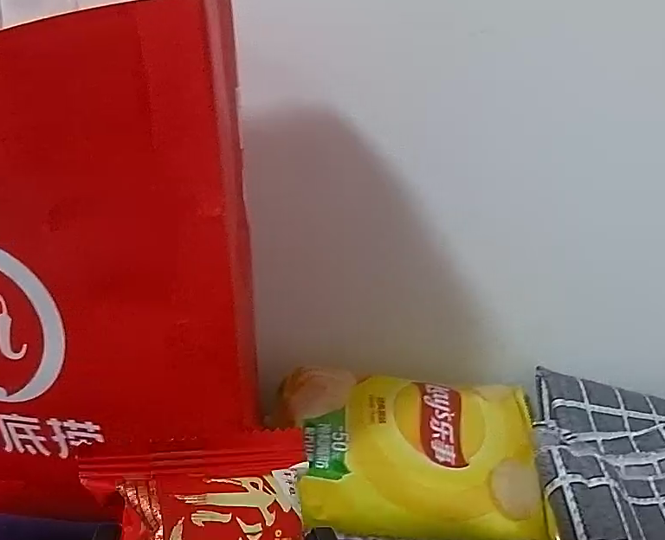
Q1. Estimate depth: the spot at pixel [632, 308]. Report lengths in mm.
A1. 368 millimetres

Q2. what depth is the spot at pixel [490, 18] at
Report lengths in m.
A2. 0.279 metres

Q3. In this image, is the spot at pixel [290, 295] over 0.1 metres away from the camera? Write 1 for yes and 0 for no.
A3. 1

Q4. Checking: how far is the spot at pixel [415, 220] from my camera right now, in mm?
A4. 327 millimetres

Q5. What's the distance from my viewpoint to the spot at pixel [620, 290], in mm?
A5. 360 millimetres

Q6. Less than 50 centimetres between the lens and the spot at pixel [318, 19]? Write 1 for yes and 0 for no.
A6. 1

